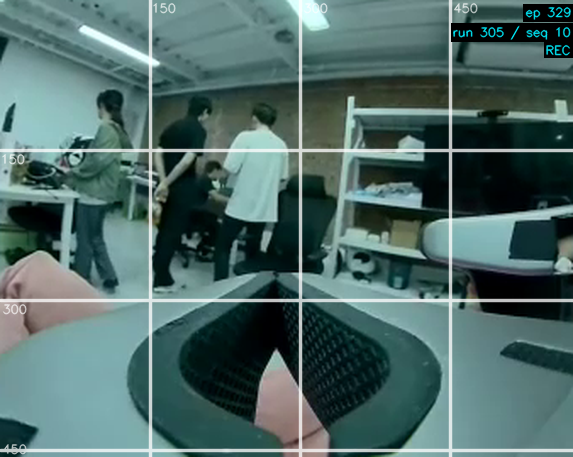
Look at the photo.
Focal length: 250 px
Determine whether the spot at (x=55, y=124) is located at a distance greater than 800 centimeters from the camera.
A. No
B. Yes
A. No
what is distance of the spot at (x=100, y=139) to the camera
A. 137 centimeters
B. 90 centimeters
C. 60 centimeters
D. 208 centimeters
A. 137 centimeters
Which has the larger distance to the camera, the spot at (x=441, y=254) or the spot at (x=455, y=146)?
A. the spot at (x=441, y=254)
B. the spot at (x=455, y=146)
B. the spot at (x=455, y=146)
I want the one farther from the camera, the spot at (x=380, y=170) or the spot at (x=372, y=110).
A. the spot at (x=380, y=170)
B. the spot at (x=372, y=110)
A. the spot at (x=380, y=170)
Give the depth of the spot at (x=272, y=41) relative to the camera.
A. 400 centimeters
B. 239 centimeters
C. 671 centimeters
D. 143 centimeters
B. 239 centimeters
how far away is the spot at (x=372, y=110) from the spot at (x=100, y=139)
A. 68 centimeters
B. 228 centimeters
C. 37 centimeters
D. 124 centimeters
B. 228 centimeters
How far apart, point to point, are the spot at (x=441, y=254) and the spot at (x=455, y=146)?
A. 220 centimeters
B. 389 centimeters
A. 220 centimeters
